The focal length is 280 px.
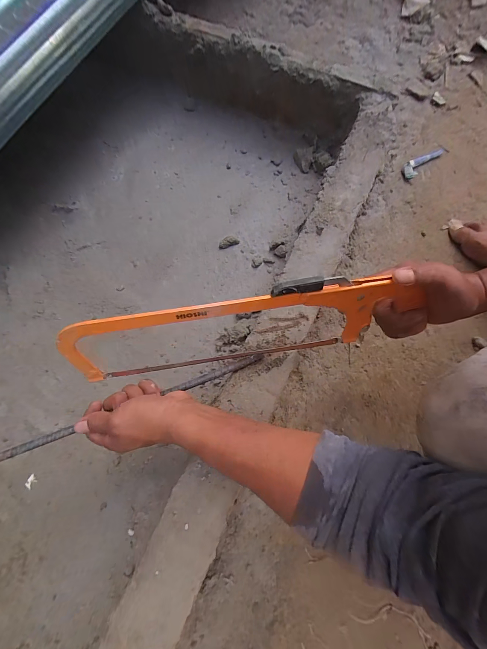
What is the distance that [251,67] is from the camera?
0.584 meters

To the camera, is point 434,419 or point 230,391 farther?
point 230,391

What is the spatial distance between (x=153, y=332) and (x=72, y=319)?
6.31 inches

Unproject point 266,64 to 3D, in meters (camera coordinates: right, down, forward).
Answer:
(0.047, -0.538, 0.573)

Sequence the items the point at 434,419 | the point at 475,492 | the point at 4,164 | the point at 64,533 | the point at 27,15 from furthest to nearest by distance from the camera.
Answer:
the point at 4,164 → the point at 27,15 → the point at 64,533 → the point at 434,419 → the point at 475,492

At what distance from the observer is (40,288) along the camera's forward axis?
1.826ft

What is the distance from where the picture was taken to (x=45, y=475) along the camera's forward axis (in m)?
0.449

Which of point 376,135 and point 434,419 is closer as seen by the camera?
point 434,419

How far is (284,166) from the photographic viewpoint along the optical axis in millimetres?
662

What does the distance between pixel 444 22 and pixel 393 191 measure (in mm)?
788

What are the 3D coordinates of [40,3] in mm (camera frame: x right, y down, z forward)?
(-361, -571, 493)

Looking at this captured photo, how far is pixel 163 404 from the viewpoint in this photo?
323 millimetres

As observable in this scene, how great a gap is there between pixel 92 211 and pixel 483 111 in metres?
1.056

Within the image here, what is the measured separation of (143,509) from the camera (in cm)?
43.0

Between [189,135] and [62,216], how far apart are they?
14.17 inches

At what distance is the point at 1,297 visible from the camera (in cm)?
55.1

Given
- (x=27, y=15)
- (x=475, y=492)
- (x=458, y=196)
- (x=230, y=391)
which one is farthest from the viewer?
(x=458, y=196)

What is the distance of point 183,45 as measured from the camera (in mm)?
600

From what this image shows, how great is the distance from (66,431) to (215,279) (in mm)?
358

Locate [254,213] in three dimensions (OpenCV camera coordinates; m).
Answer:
(0.024, -0.247, 0.617)

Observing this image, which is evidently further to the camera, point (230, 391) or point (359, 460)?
point (230, 391)

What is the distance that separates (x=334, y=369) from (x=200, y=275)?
32.0cm

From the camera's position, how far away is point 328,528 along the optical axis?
0.755ft
